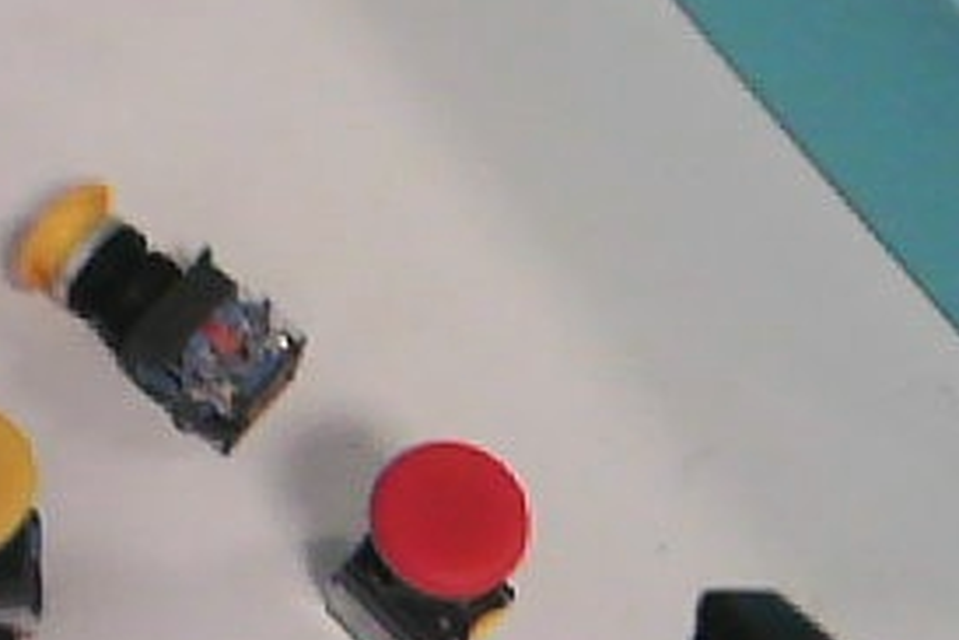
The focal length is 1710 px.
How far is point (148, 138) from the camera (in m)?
0.53
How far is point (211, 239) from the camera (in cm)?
51.1
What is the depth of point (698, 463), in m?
0.50
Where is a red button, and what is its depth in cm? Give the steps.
Location: (446, 501)
Endpoints: (372, 521), (526, 521)
Size in the image = 526 - 372 = 154 px
Real size ~ 3.6 cm
Distance from the camera = focal length * real size / size in the image = 1710 * 3.6 / 154 = 40.0 cm
